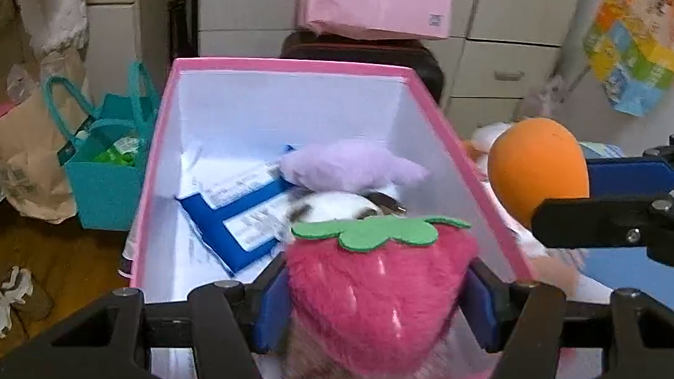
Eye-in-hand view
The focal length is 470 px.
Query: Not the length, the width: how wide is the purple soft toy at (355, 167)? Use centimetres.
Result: 3.9 centimetres.
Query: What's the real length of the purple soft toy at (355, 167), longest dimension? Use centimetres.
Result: 11.4 centimetres.
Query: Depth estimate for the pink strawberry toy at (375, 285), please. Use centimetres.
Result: 12.8 centimetres.
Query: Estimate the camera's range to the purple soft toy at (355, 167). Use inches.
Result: 12.9 inches.
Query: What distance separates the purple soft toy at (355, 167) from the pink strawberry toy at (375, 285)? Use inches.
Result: 7.9 inches.
